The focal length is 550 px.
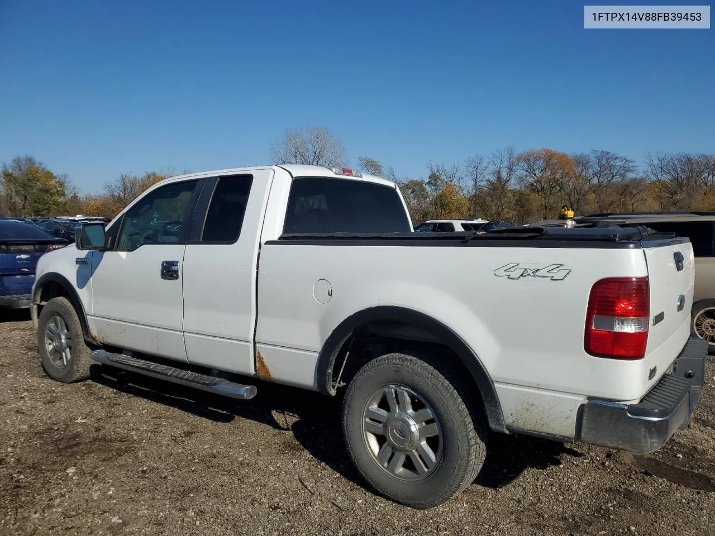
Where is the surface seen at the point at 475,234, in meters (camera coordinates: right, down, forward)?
(0.64, -0.18, 2.98)

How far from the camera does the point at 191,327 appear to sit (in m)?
4.14

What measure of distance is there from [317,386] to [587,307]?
173cm

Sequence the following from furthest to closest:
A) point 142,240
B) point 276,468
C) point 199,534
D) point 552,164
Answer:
point 552,164, point 142,240, point 276,468, point 199,534

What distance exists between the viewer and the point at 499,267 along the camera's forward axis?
109 inches

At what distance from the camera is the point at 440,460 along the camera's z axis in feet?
9.86

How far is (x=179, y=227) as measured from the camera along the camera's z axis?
4.48 metres

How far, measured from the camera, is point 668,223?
6859mm

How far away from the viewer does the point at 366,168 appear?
3083 cm

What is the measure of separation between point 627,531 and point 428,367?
4.52ft

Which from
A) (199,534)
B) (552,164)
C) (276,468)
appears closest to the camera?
(199,534)

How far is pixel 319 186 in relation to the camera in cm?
438

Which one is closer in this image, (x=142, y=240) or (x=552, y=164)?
(x=142, y=240)

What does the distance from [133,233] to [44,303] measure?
160 cm

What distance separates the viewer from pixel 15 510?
3.17 metres

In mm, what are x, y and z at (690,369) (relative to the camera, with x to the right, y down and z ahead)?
(1990, 610, 3316)

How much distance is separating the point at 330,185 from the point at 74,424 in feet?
9.30

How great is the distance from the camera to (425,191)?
30.7 meters

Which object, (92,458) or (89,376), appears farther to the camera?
(89,376)

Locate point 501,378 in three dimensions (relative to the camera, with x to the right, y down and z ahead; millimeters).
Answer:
(725, 559, 2793)

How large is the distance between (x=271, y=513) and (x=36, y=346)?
5387 mm

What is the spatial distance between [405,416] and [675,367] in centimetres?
165
